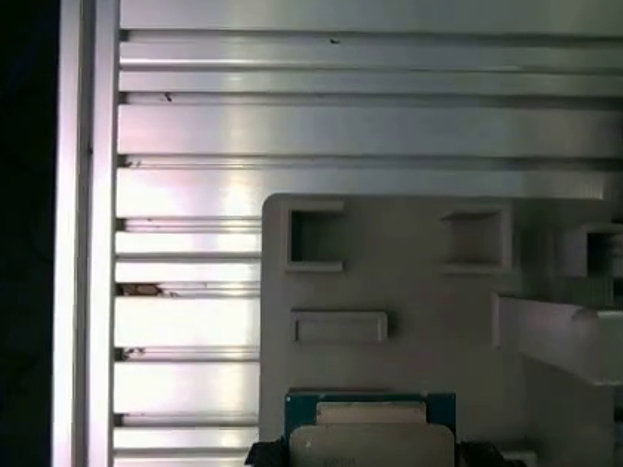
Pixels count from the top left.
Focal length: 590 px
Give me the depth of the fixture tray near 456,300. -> 35.3 centimeters
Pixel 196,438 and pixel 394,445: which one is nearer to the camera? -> pixel 394,445
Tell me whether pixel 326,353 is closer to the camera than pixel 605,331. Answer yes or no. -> no
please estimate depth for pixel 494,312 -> 35.2 centimeters
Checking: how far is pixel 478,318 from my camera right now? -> 35.3 centimeters
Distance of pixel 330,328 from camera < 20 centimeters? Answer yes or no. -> no
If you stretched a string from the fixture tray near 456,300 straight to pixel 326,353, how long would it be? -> 8.5 centimeters
